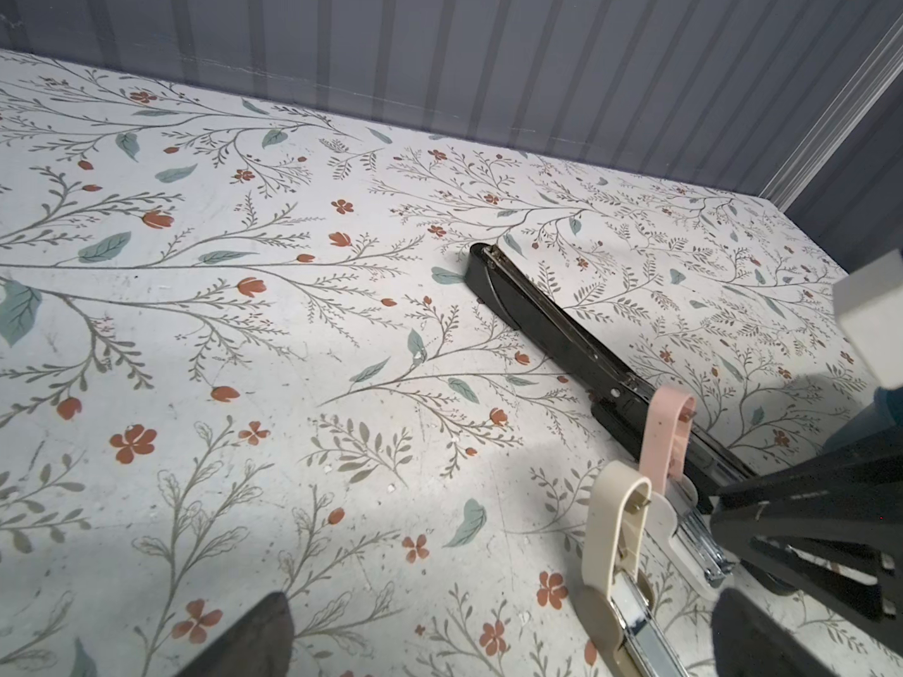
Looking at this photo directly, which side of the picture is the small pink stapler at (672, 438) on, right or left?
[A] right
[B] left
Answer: [A]
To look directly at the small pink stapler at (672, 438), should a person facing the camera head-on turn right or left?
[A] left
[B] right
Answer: [A]
